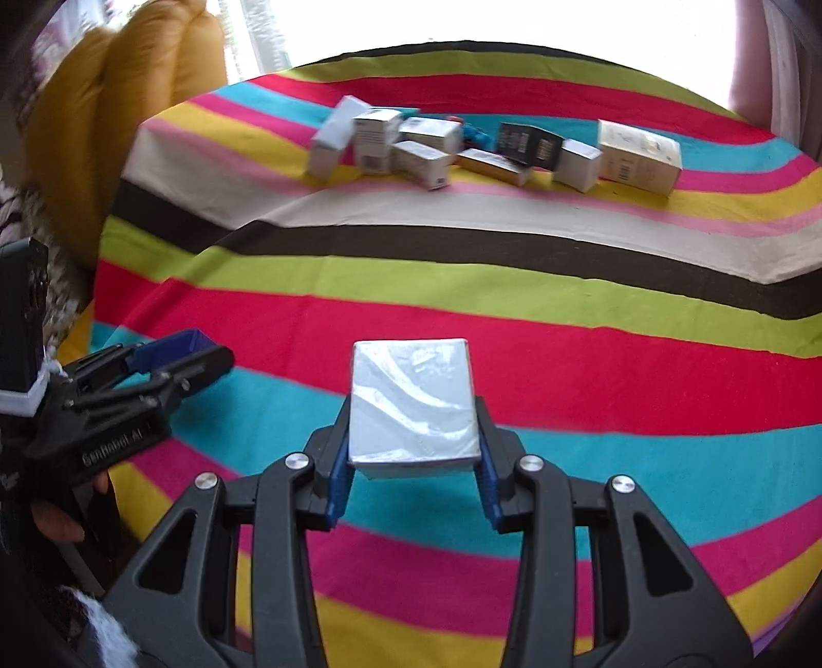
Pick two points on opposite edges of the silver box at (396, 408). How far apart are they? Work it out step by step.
Real size ≈ 4.0 cm
Opposite edges: (350, 410), (475, 406)
Size in pixels = √((475 − 350)² + (410 − 406)²) = 125 px
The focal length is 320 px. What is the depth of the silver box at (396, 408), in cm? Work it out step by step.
Distance from the camera = focal length × real size ÷ size in pixels = 320 × 4.0 ÷ 125 = 10.2 cm
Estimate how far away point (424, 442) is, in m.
0.090
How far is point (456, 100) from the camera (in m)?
0.352
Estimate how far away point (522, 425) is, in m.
0.149
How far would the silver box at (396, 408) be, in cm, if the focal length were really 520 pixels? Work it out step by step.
Distance from the camera = focal length × real size ÷ size in pixels = 520 × 4.0 ÷ 125 = 16.6 cm
